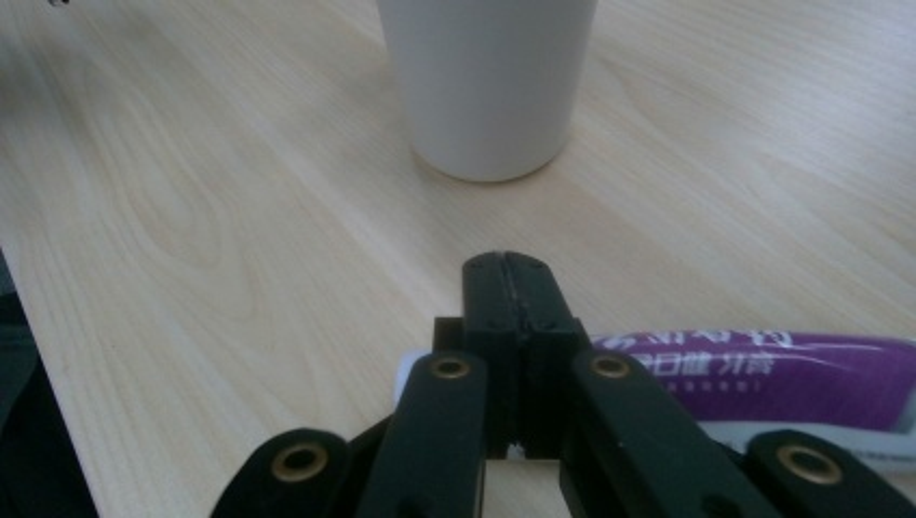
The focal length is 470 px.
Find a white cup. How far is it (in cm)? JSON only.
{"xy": [487, 55], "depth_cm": 13.6}
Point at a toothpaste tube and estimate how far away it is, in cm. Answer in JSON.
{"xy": [759, 383], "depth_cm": 11.7}
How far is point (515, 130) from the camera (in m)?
0.16
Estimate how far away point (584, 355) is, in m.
0.07
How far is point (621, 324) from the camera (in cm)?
15.6
